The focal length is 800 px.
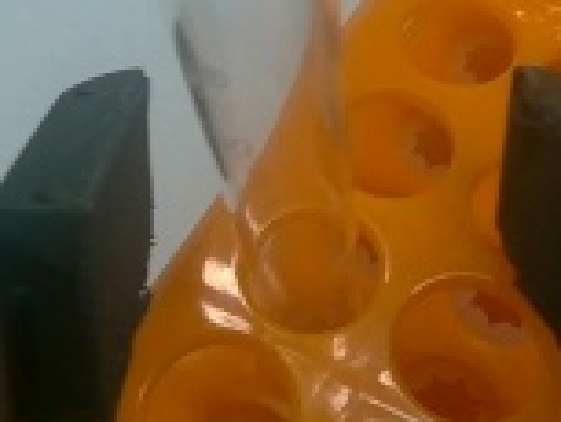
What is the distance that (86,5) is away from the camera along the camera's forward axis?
20.0cm

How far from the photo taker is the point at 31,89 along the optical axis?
0.19 m

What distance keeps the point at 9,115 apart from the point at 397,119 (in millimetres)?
104

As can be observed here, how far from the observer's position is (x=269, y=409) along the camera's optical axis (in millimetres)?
101

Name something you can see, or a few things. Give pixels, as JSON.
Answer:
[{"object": "clear test tube", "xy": [243, 9]}]

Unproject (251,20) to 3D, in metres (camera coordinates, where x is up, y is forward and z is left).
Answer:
(0.016, 0.064, 0.002)

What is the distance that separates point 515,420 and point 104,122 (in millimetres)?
59

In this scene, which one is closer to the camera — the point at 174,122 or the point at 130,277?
the point at 130,277

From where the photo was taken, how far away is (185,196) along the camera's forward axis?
0.561ft

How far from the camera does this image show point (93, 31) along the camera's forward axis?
0.20m

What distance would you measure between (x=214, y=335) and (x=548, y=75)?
0.05 m

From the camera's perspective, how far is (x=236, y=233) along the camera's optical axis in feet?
0.36

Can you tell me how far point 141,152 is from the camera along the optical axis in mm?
91

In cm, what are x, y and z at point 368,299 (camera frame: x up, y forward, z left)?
(-1.1, 10.6, -1.1)

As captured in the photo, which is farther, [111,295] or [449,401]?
[449,401]

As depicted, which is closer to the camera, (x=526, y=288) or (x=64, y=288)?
(x=64, y=288)

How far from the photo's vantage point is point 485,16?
5.03 inches
